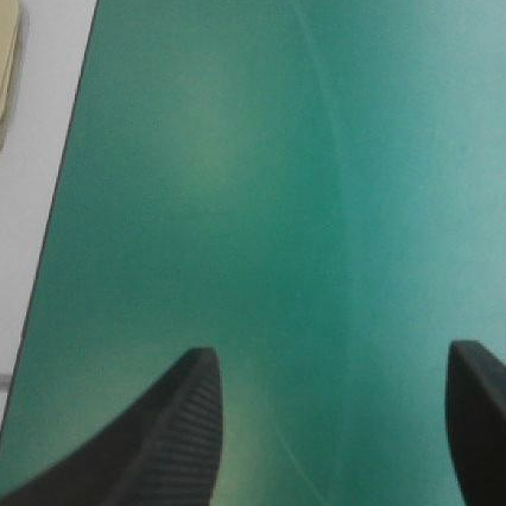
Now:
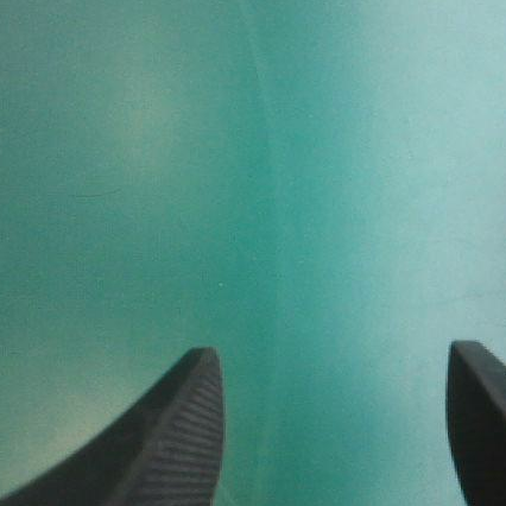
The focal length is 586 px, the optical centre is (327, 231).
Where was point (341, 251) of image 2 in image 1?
[407, 263]
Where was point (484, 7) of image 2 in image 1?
out of view
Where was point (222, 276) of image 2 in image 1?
[299, 285]
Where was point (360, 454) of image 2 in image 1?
[427, 450]
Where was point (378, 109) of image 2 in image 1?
[440, 130]
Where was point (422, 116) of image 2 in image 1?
[482, 136]
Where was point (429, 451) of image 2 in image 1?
hidden
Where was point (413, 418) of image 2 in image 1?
hidden
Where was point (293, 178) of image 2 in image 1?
[362, 196]
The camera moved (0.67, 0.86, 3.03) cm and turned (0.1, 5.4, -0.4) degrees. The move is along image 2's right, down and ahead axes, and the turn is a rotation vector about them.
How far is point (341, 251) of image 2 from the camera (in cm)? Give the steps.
In image 1: (407, 263)
Lens distortion: small
Corrected for the turn = (407, 263) rotated by (-0.1, -5.4, 0.4) degrees = (351, 264)
Shift in y = 264 - 251 = 13 px
Pixels from centre = 264 - 231 = 33 px
Depth = (focal length * move down - pixels from centre * move ahead) / shift = (586 * 0.86 - 33 * 3.03) / 13 = (503.96 - 99.99) / 13 = 403.97 / 13 = 31.1 cm
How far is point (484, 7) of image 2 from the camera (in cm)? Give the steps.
In image 1: out of view, so can't triangulate
Depth ~ 34.7 cm
